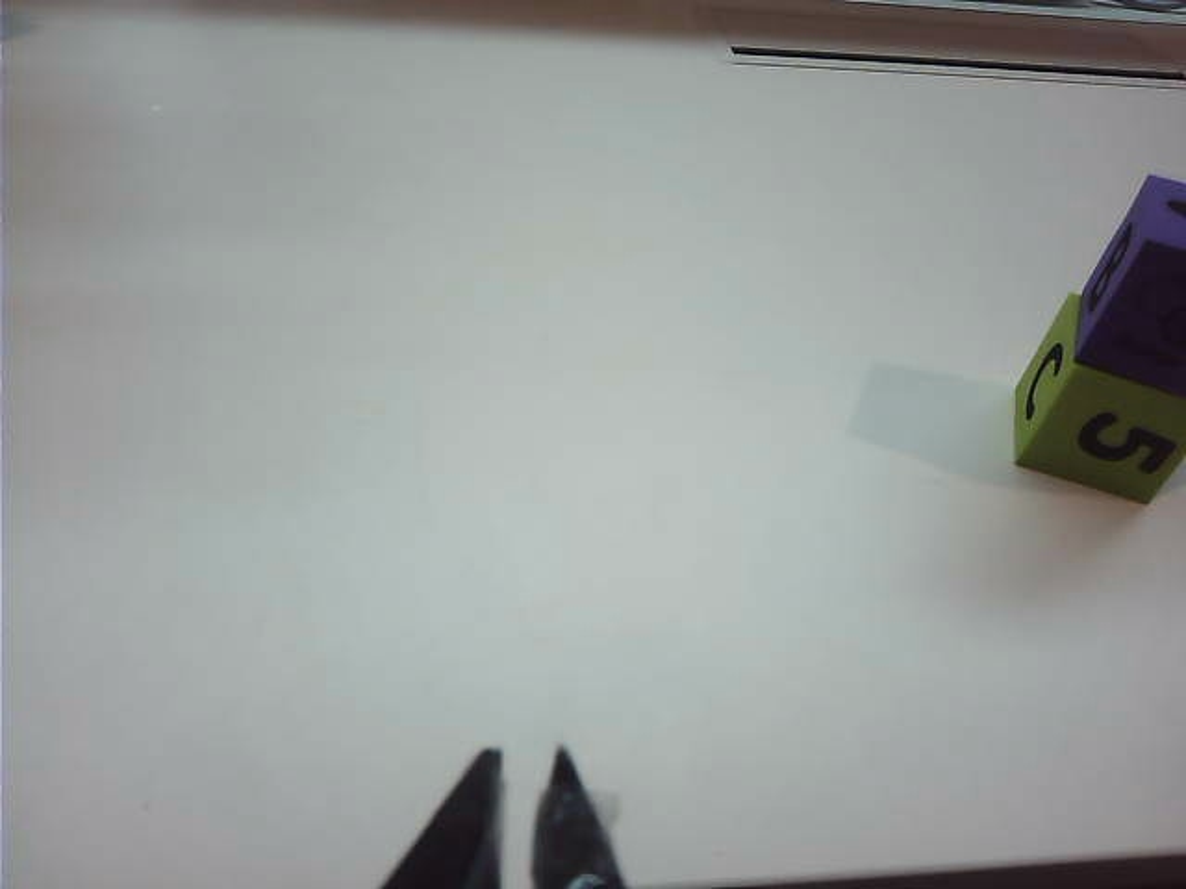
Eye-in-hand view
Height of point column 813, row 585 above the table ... 0.0 cm.
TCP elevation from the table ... 12.8 cm.
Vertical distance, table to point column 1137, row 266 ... 8.9 cm.
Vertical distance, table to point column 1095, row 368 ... 5.1 cm.
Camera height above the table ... 22.2 cm.
